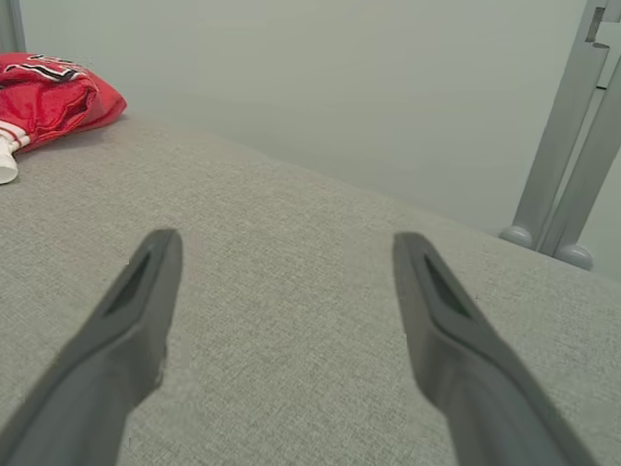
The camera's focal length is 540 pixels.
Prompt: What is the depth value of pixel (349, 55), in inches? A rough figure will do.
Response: 27 in

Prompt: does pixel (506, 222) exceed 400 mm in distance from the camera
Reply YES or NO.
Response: YES

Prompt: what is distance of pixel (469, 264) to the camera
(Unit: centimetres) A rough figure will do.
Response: 37 cm

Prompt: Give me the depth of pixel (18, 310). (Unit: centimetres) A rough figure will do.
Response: 28 cm

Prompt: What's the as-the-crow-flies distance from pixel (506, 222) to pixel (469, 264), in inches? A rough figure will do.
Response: 14 in

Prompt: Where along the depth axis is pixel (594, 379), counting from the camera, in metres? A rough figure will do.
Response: 0.28 m

